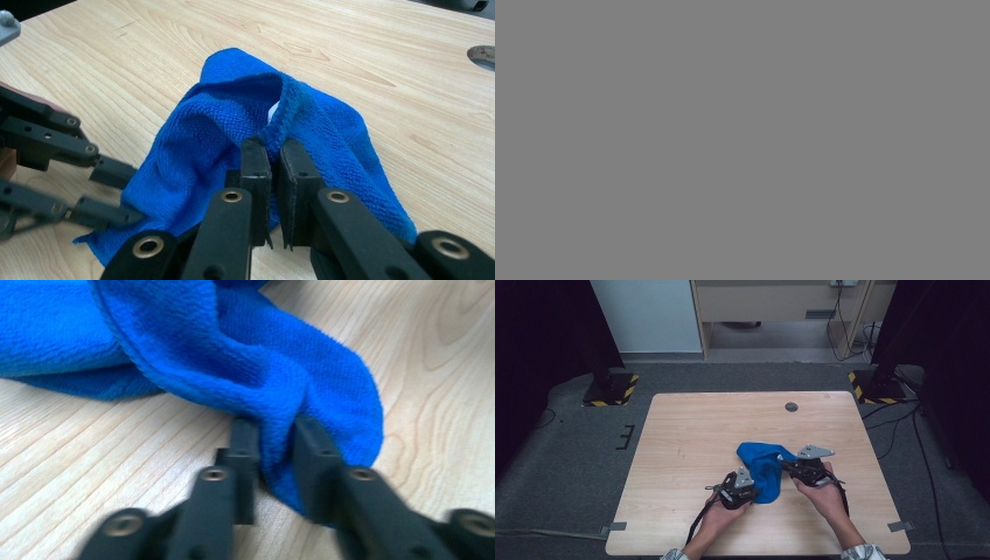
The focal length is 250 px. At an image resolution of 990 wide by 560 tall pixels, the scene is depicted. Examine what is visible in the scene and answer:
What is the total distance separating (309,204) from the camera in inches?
2.97

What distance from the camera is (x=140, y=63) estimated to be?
0.298m

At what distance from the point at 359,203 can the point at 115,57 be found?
0.330 meters

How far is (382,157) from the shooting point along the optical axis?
19.8cm

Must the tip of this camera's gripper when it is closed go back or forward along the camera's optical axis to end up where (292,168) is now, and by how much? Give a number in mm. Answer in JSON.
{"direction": "back", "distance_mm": 31}

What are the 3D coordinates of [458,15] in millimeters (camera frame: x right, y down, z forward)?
(268, -158, 321)

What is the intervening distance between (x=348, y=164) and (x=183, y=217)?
0.353 feet

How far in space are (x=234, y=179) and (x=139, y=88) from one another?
221 millimetres

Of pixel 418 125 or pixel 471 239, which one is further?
pixel 418 125

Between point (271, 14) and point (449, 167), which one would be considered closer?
point (449, 167)

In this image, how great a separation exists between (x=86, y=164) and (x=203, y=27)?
0.246 meters

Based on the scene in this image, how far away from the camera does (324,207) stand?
0.065m

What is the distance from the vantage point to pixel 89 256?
16.5cm

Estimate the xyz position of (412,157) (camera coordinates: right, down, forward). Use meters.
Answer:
(0.130, 0.013, 0.197)

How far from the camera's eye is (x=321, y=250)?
0.068 m

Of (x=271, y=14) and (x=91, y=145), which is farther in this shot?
(x=271, y=14)

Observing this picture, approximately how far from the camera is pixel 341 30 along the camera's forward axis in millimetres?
316

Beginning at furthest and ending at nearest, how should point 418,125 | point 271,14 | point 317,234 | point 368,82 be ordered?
point 271,14
point 368,82
point 418,125
point 317,234

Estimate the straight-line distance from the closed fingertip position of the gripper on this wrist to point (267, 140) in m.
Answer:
0.009

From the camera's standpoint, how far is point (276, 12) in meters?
0.356

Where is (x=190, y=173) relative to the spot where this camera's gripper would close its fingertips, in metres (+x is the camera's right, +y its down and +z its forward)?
(-0.044, 0.015, 0.049)

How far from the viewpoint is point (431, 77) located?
252 mm

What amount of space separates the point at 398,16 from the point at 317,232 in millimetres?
364

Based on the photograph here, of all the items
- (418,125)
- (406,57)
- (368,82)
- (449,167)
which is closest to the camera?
(449,167)

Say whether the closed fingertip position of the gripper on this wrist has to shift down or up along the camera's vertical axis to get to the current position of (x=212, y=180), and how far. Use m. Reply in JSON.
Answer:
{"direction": "down", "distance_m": 0.020}

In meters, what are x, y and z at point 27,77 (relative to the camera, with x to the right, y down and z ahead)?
(-0.257, -0.073, 0.295)

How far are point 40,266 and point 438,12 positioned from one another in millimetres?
486
